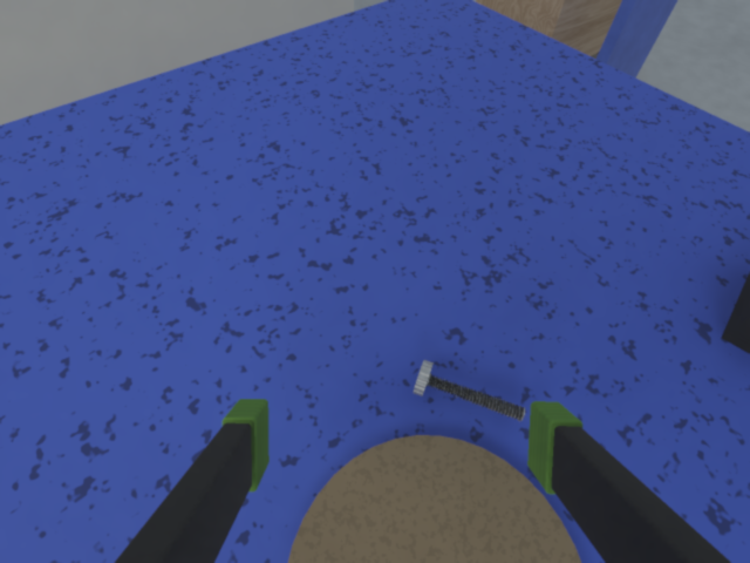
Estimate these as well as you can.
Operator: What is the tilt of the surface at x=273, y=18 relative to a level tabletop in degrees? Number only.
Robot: 90
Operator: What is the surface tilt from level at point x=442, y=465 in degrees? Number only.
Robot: 0
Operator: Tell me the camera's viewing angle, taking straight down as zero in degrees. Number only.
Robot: 36
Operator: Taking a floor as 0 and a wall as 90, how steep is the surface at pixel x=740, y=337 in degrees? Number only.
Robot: 90
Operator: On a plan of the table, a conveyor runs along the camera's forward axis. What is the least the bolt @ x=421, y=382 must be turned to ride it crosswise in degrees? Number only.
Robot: 21
